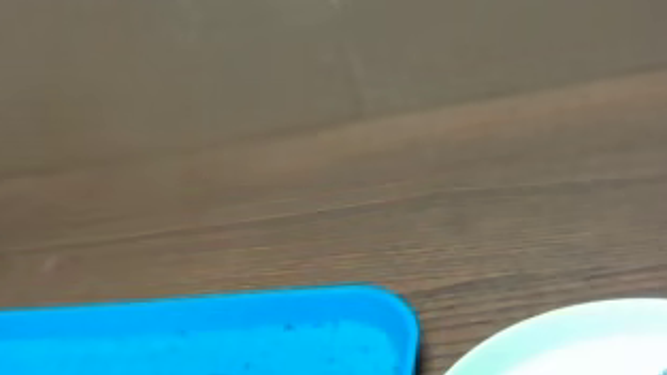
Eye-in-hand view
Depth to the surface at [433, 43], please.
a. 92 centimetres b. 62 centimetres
b. 62 centimetres

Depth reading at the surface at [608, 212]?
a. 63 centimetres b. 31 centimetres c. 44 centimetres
c. 44 centimetres

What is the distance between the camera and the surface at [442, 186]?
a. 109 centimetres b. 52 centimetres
b. 52 centimetres

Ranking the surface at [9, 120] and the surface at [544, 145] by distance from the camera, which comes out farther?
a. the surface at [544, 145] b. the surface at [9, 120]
b. the surface at [9, 120]

